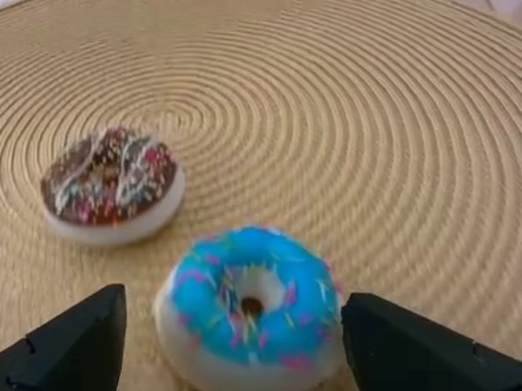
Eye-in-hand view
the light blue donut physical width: 1.7 inches
